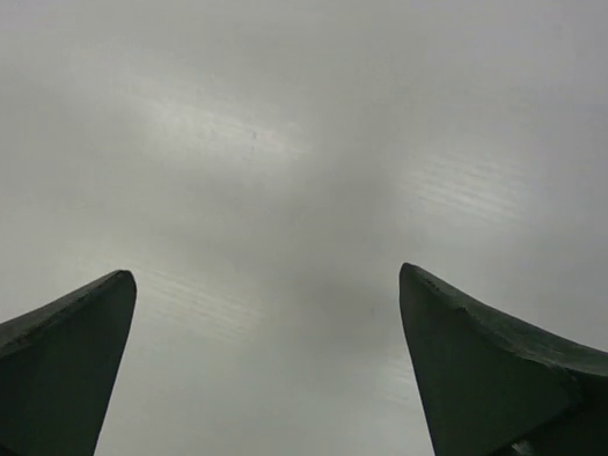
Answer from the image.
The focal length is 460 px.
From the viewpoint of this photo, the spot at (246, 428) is 30.7 cm away.
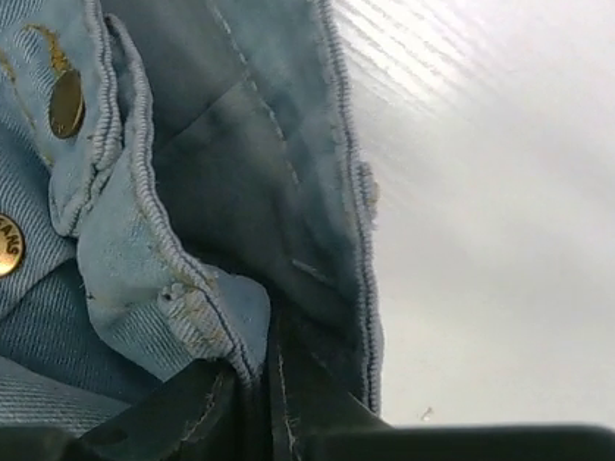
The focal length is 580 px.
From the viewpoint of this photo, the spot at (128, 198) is 12.9 cm away.
